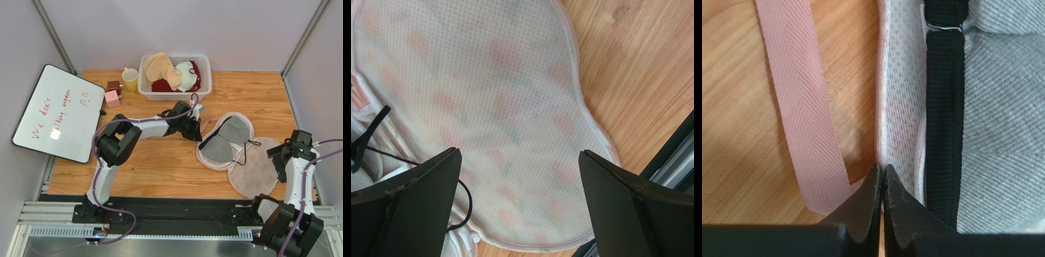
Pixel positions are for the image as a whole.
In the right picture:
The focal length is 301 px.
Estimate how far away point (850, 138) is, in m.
0.15
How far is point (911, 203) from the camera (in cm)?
9.6
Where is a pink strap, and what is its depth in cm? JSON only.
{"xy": [799, 102], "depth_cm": 12.8}
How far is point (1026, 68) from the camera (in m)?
0.15
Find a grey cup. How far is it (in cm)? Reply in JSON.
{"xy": [1029, 102], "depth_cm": 15.1}
